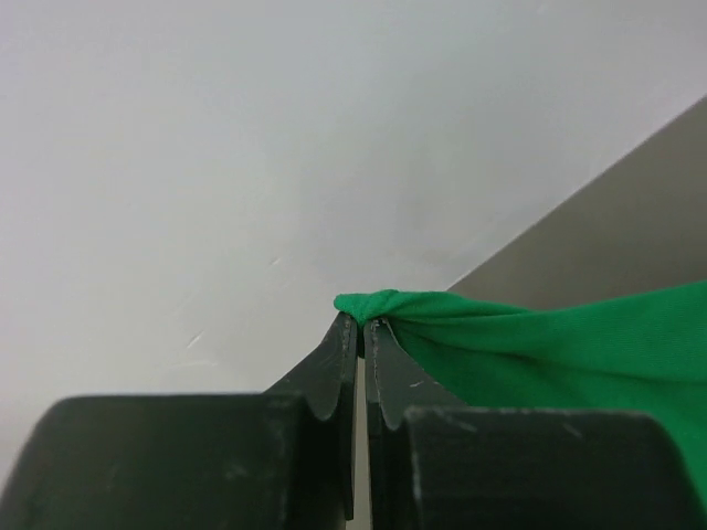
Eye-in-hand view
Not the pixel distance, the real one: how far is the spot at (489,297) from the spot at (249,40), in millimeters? The distance is about 171mm.
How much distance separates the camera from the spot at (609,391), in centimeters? I'd estimate 19.7cm.
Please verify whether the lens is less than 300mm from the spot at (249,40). Yep.
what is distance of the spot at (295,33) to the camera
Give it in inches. Around 5.6in.
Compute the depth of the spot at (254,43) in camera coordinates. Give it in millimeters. Depth: 141mm.
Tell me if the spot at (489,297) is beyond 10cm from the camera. Yep.
